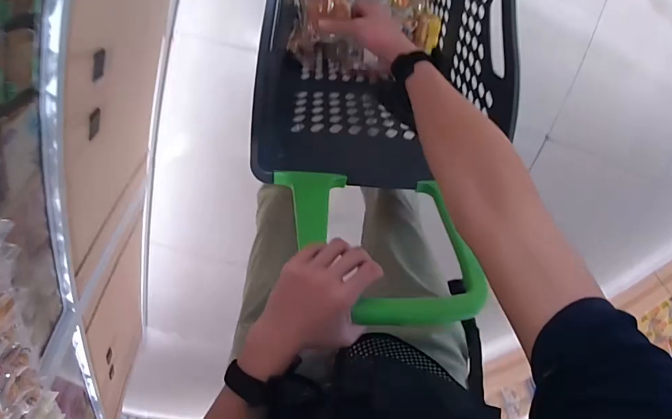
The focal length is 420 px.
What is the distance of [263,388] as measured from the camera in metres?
0.403

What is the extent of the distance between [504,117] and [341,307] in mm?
390

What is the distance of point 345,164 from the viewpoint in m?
0.751

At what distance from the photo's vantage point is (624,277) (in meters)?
1.732

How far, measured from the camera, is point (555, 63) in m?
1.115

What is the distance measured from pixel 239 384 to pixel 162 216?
1.113 m

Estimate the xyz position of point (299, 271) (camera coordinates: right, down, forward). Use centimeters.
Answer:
(-3.7, 6.5, 43.4)

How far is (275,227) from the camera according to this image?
736 millimetres

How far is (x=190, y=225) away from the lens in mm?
1453

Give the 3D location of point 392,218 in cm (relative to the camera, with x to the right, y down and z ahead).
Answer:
(9.5, 1.7, 71.5)

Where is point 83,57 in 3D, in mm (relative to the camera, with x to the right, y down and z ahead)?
(-375, -213, 511)

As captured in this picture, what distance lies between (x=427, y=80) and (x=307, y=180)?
0.719 feet

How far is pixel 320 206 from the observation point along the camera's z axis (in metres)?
0.554

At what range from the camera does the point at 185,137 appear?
4.028ft

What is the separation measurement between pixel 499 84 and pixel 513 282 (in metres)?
0.421

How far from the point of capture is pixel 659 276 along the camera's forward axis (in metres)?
1.582
